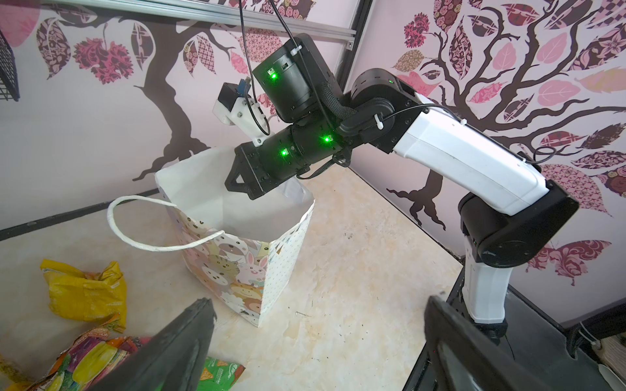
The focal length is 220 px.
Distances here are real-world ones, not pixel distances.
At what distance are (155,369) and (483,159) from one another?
30.2 cm

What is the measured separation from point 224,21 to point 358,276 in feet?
2.203

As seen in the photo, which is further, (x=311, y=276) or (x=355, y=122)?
(x=311, y=276)

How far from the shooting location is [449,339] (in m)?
0.078

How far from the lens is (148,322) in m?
0.408

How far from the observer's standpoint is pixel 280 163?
0.280 metres

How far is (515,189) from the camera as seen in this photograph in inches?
9.91

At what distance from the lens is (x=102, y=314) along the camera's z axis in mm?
369

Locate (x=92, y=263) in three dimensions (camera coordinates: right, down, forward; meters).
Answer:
(-0.461, 0.151, 0.450)

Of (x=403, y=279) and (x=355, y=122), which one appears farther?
(x=403, y=279)

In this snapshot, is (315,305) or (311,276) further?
(311,276)

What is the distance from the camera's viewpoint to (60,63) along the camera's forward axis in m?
0.396

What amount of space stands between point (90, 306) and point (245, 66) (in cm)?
60.6

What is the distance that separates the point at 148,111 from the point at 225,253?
43.7 cm

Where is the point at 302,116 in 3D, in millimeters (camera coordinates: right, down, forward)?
(-15, -74, 251)

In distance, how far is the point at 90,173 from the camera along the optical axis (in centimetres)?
51.8

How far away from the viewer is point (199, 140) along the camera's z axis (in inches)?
26.31

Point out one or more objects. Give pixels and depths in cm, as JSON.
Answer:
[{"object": "paper bag", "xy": [250, 264], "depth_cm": 31.8}]
